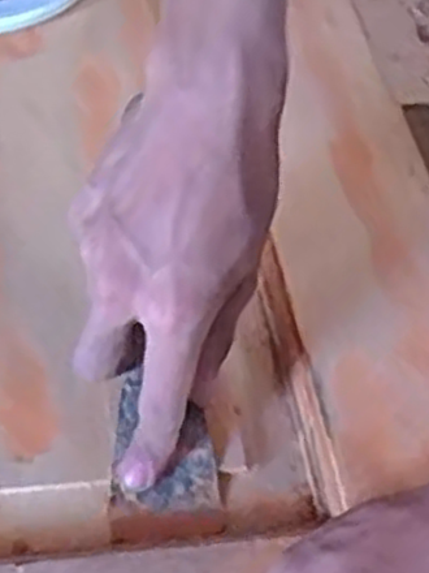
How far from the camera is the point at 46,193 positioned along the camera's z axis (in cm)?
49.4

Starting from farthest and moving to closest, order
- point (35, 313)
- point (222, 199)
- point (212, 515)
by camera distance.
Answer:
point (35, 313) > point (212, 515) > point (222, 199)

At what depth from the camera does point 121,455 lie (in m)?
0.39

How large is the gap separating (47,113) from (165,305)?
24.0cm

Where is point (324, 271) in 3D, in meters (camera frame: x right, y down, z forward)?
(0.055, -0.007, 0.465)

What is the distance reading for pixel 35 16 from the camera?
60.1 centimetres

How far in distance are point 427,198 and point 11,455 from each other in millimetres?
270

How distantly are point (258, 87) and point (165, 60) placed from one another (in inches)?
1.48

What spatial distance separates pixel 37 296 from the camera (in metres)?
0.45

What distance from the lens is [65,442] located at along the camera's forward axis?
39.0cm

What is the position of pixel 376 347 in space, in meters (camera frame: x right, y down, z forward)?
(0.077, 0.029, 0.439)

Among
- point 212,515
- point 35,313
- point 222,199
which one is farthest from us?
point 35,313

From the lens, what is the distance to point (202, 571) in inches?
13.96

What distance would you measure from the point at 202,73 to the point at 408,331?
0.560 ft

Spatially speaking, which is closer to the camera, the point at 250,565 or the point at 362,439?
the point at 250,565

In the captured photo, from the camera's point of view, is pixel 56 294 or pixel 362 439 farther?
pixel 56 294

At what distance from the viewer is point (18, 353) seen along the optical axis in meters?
0.42

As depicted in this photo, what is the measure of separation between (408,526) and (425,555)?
13 mm

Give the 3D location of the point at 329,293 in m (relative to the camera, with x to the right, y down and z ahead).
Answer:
(0.057, 0.004, 0.456)

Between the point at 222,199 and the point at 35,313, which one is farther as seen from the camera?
the point at 35,313

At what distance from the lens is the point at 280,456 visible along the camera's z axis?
41.0 cm

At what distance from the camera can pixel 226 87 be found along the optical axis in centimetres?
34.9
